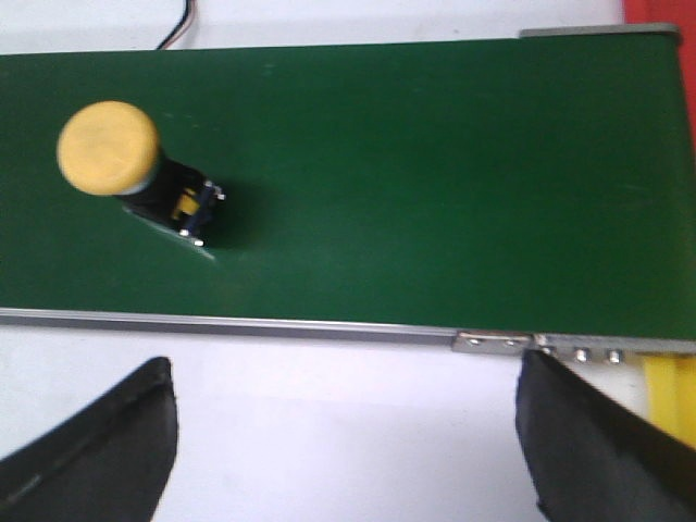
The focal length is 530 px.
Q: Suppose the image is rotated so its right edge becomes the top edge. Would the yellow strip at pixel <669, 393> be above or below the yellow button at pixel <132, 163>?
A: above
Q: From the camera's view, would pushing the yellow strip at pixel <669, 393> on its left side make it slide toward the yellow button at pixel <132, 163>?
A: no
